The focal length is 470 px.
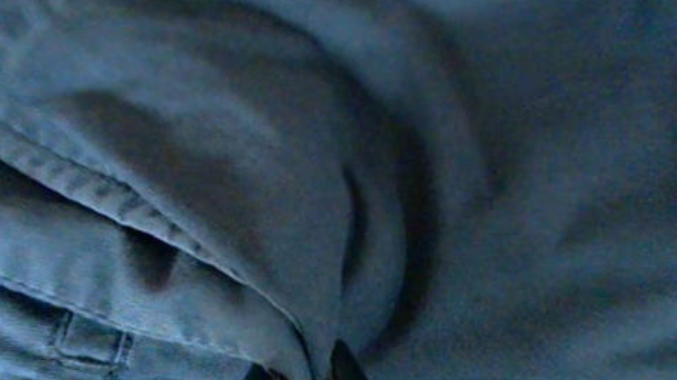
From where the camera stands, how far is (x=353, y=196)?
0.14 metres

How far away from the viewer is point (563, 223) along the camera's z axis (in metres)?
0.14

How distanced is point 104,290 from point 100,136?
50 mm

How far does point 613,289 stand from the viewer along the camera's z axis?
0.447ft

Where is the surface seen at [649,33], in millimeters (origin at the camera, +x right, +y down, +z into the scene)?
(95, -48, 146)

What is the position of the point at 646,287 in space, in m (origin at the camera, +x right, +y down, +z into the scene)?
(0.087, 0.028, 0.135)

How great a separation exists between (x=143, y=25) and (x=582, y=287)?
16.3 cm

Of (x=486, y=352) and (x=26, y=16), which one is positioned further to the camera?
(x=26, y=16)

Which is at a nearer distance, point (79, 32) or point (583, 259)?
point (583, 259)

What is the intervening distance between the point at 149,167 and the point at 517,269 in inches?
4.55

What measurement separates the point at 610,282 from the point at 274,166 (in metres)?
0.10

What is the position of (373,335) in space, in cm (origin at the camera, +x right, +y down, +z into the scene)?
(1.0, 4.2, 13.5)

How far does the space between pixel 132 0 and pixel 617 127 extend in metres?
0.17

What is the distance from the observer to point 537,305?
13.8 centimetres

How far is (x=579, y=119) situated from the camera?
0.15 m

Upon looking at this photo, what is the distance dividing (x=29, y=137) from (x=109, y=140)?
1.24 inches

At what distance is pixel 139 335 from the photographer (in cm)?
12.9

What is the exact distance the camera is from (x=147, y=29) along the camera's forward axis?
6.12 inches

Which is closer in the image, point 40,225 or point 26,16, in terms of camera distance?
point 40,225

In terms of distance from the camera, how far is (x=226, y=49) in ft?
0.50

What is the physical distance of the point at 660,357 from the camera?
0.438 ft
